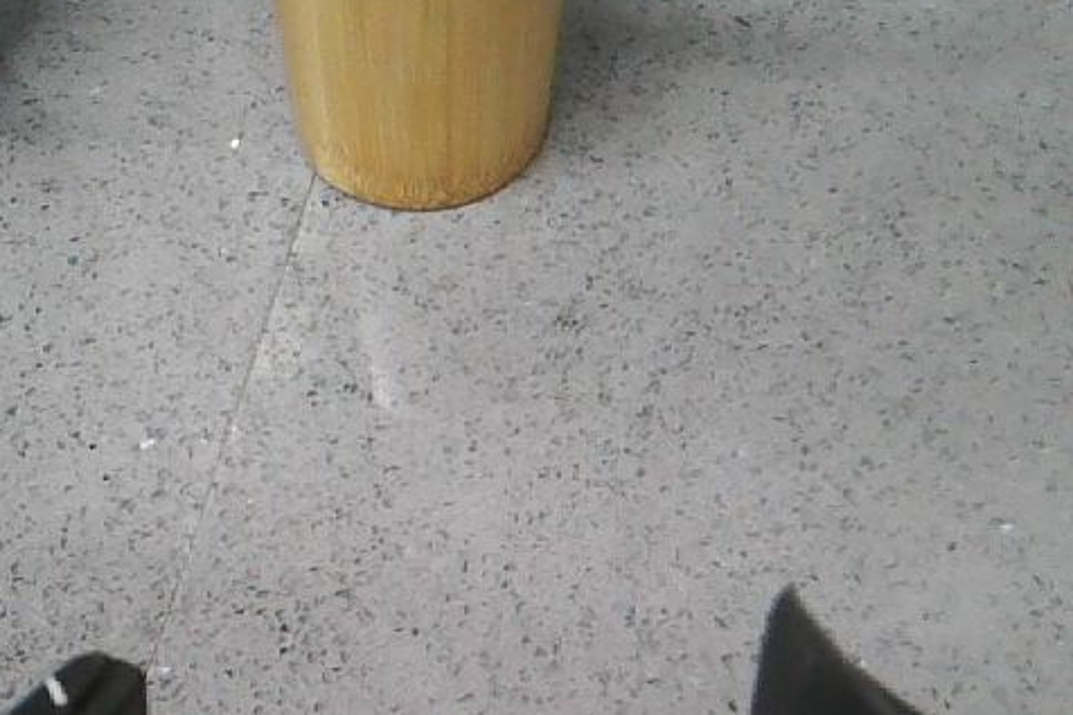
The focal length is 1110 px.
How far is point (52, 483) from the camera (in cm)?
29.1
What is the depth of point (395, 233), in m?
0.328
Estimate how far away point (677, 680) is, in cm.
26.0
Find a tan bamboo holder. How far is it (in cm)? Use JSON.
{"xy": [415, 7], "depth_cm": 27.0}
